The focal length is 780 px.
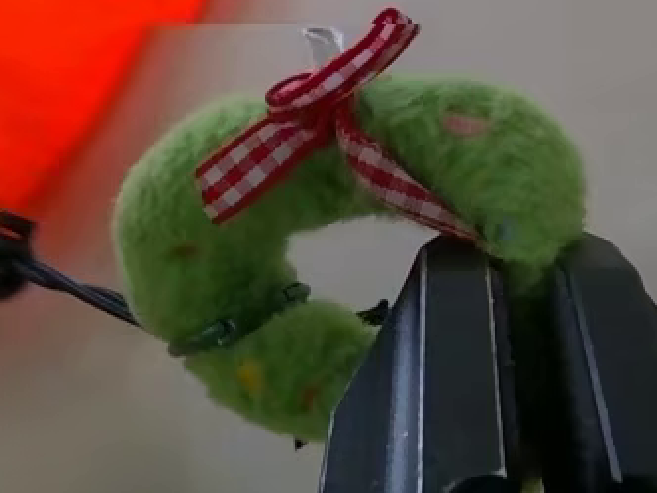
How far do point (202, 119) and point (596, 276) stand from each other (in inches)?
2.05

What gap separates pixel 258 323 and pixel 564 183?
0.044 metres

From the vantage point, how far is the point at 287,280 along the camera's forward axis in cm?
10.6

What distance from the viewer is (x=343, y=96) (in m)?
0.089

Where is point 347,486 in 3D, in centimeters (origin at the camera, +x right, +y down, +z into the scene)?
(0.2, 1.9, 6.3)

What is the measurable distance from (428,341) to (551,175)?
0.025 m

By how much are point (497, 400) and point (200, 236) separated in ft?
0.166

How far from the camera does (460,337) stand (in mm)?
70

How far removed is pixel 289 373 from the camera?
0.100 m

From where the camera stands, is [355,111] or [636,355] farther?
[355,111]

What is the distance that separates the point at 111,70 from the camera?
272 mm

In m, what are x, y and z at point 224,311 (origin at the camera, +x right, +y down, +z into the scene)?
(-0.013, 0.008, 0.105)

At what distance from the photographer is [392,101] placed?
0.089 metres

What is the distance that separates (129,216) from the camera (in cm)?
10.4

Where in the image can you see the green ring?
(343,248)

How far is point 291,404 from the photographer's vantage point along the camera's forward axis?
10.0 centimetres
